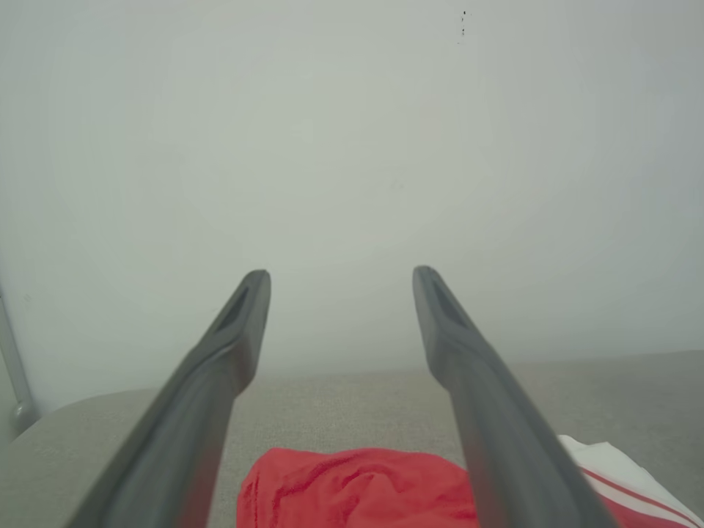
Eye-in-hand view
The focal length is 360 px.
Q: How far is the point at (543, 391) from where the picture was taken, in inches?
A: 17.4 in
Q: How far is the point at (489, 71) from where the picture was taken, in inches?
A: 22.1 in
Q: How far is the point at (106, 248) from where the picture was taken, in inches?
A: 22.9 in
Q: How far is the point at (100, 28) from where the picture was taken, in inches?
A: 19.5 in
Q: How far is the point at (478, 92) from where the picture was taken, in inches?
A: 22.3 in
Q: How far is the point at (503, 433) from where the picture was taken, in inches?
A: 2.3 in
